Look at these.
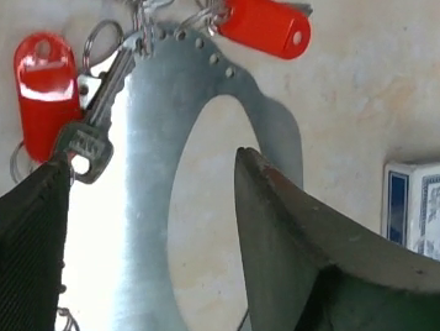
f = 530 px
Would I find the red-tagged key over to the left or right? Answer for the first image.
left
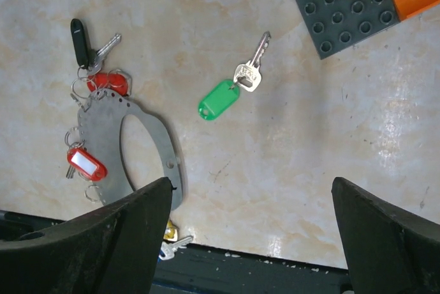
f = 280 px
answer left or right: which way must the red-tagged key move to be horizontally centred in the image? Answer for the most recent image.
right
